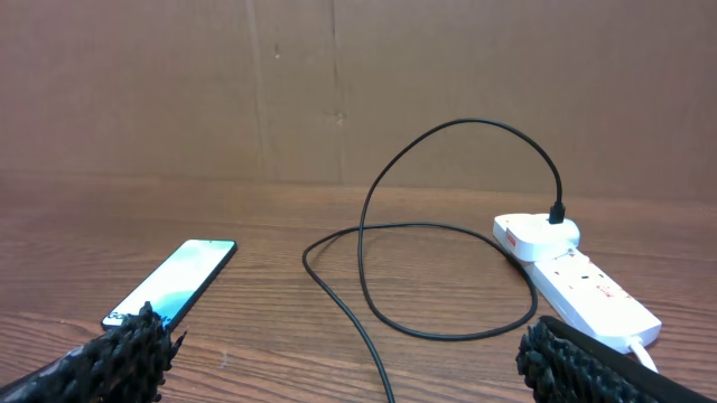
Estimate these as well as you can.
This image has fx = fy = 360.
[INFO] finger-to-phone gap: 14.5 inches
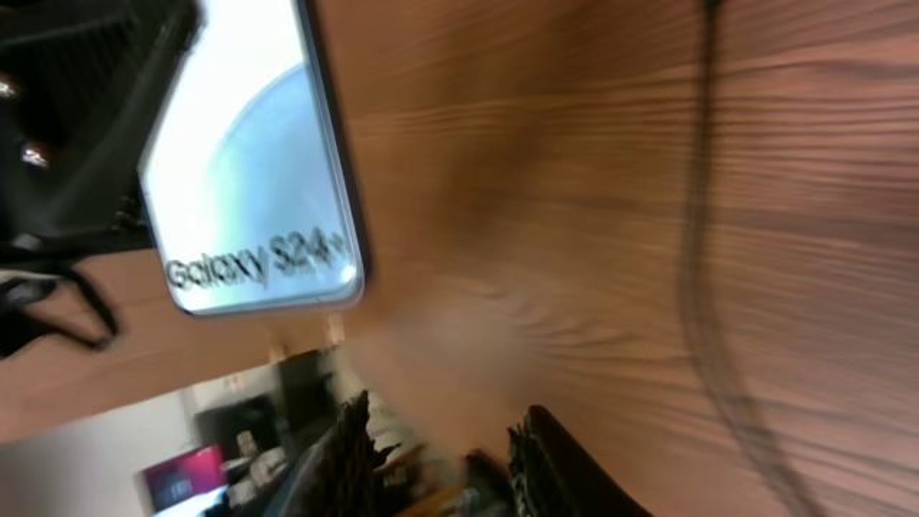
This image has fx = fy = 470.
[INFO] finger-to-phone at (247,180) gap: 3.3 inches
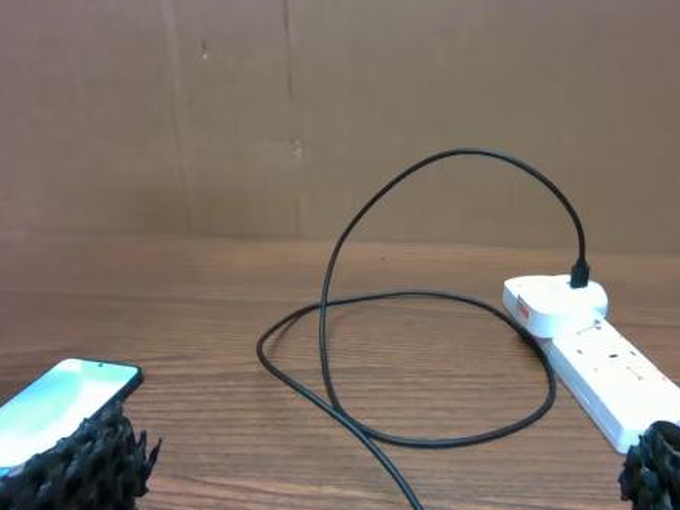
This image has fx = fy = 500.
[INFO] finger-to-phone gap: 14.5 inches
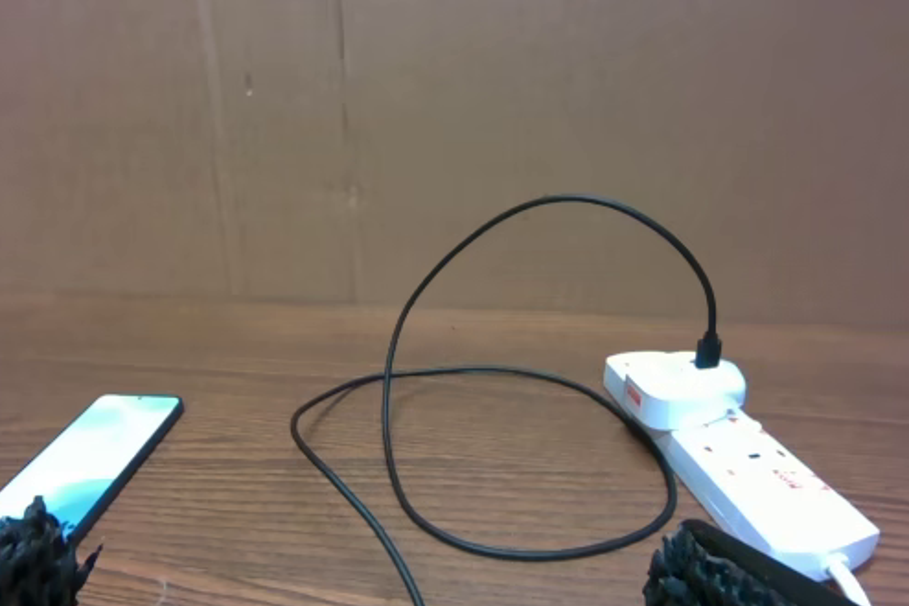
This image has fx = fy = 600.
[INFO] finger-to-phone gap: 14.5 inches
